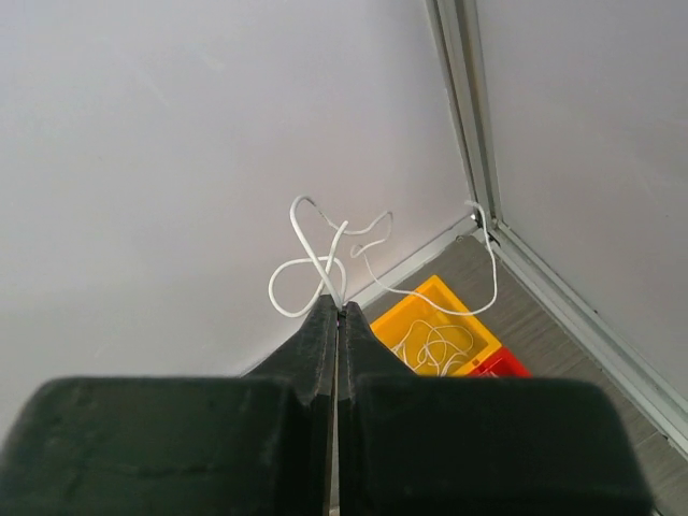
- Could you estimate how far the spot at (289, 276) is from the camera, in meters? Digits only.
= 0.566
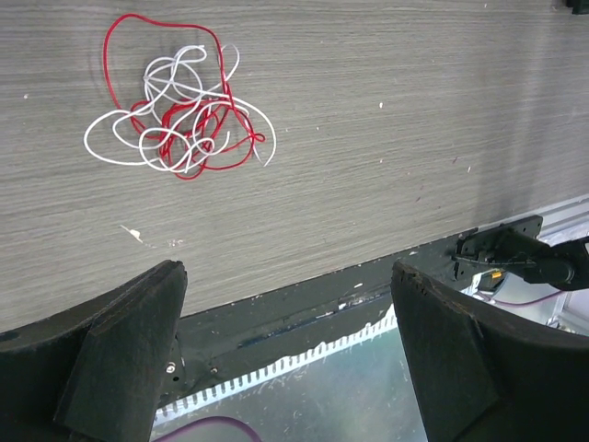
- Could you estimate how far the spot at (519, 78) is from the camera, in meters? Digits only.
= 0.472
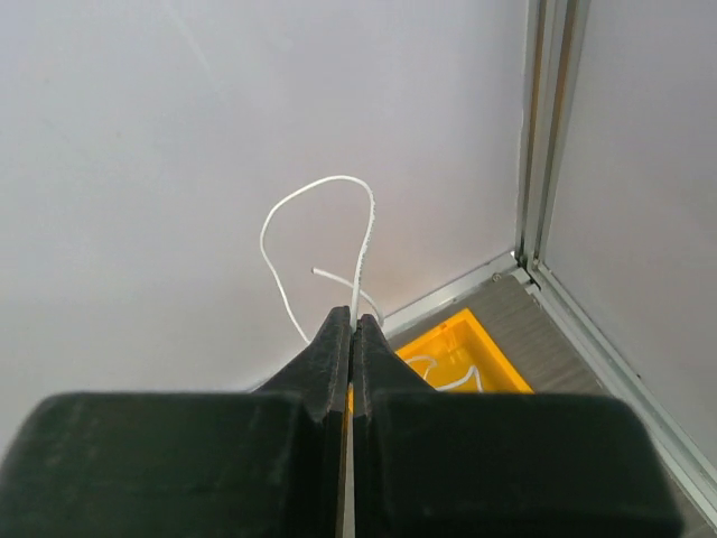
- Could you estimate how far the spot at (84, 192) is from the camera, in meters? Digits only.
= 0.304
